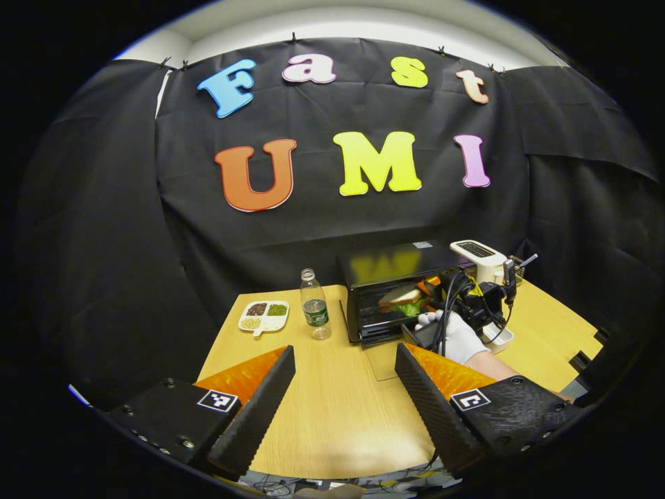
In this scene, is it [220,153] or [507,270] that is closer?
[507,270]

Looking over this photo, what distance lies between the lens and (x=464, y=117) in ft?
2.307

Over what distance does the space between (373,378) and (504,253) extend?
0.997 meters

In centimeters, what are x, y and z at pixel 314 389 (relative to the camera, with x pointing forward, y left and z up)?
(37.0, 4.2, -32.5)

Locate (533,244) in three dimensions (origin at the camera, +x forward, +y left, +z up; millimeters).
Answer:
(779, -1021, 36)

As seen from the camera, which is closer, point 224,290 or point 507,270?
point 507,270

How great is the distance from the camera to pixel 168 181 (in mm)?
655

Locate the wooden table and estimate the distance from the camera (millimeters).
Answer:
[337,416], 299 millimeters

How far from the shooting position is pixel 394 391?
1.127 feet

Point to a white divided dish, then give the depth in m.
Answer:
[264, 314], 0.606 m

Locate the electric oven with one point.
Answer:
[392,278]

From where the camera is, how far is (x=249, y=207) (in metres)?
0.766

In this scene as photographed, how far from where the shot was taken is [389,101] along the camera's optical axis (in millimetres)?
678

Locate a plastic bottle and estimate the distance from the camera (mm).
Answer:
(314, 305), 488 mm

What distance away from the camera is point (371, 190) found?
0.797 metres

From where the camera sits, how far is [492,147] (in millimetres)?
743

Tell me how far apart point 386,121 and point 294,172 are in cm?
42.4

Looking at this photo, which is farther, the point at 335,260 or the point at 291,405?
the point at 335,260

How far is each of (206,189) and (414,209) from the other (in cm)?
81.9

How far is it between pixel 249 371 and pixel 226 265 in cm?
80.9

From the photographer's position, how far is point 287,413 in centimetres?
30.7
